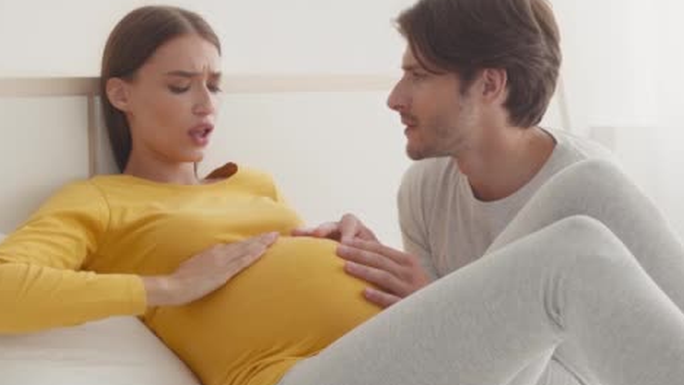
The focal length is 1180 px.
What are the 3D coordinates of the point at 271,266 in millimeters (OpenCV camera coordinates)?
(-107, 113, 1802)

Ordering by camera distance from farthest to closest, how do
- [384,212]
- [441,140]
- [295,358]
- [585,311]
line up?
[384,212] → [441,140] → [295,358] → [585,311]

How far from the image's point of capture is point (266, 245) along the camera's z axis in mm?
1844

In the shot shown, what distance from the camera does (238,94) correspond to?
223 cm

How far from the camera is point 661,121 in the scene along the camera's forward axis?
10.1 feet

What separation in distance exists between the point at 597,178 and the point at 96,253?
78cm

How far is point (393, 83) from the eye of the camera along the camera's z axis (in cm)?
251

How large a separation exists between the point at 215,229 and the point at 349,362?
19.7 inches

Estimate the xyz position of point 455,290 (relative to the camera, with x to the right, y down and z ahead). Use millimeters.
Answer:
(137, 119, 1415)

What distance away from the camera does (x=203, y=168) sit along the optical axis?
7.06ft

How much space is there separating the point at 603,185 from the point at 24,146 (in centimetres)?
94

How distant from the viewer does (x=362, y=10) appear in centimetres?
319

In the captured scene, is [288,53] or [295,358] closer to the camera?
[295,358]

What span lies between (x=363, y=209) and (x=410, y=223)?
1.09 ft

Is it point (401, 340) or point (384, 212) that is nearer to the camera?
point (401, 340)

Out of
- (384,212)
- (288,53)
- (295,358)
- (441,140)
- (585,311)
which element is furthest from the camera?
(288,53)

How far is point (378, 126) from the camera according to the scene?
8.13ft

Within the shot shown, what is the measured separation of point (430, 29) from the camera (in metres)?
1.98

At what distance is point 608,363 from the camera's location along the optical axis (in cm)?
132

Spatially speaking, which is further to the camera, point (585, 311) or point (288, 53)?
point (288, 53)

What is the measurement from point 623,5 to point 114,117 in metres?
1.67

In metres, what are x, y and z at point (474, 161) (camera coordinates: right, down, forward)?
(0.22, -0.05, 1.99)

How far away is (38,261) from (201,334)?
0.27 m
